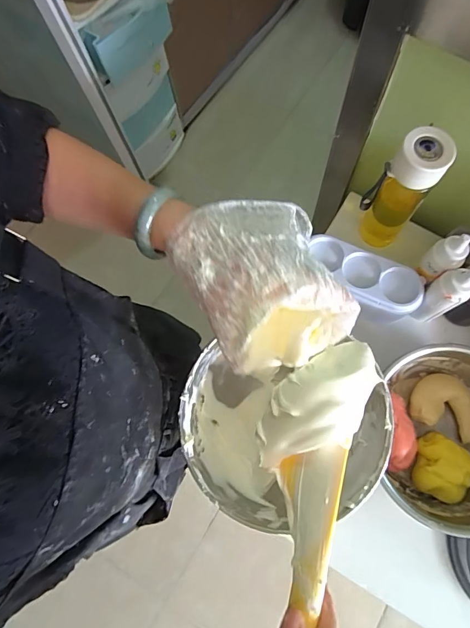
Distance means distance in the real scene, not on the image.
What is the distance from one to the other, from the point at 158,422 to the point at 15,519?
0.686 ft

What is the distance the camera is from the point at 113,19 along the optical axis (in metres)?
1.085

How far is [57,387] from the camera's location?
0.246 meters

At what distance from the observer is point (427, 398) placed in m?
0.629

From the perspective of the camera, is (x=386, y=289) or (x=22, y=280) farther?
(x=386, y=289)

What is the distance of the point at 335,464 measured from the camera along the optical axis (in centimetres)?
30.0

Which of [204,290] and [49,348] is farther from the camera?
[204,290]

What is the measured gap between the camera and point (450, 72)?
479 millimetres

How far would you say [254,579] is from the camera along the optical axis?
4.575ft

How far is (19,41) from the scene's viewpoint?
1.260 m

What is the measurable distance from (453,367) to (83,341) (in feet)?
1.909

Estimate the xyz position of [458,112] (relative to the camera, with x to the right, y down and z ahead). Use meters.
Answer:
(0.328, -0.295, 0.530)

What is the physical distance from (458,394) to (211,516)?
3.478ft

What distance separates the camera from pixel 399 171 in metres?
0.527

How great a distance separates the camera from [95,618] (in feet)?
4.440

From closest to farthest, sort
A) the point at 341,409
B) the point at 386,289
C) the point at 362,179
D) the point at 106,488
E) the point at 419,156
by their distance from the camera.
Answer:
the point at 341,409 < the point at 106,488 < the point at 419,156 < the point at 386,289 < the point at 362,179

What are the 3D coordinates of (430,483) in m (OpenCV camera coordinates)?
(0.304, 0.259, 0.581)

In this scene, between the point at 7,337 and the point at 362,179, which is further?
the point at 362,179

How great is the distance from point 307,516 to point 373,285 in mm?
421

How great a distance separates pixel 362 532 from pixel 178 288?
0.716m

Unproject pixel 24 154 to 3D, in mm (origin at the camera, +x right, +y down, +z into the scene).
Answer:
(-179, -138, 351)

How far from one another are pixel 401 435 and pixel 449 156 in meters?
0.408

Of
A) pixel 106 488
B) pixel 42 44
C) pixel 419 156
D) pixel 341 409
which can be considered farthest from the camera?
pixel 42 44
